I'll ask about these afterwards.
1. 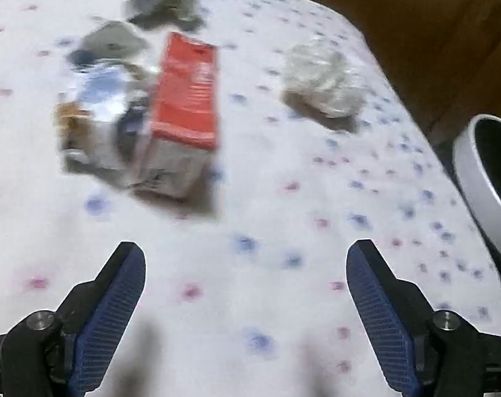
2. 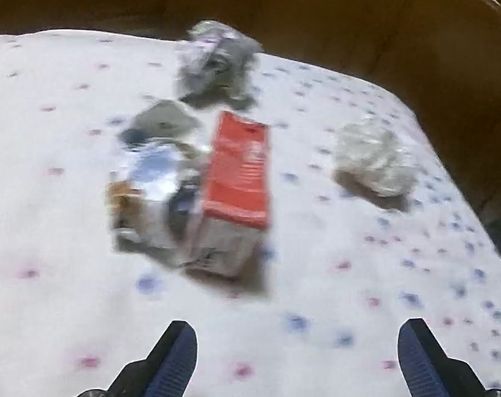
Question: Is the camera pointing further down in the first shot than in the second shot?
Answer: Yes.

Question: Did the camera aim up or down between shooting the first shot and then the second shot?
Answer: Up.

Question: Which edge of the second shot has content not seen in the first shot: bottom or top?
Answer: Top.

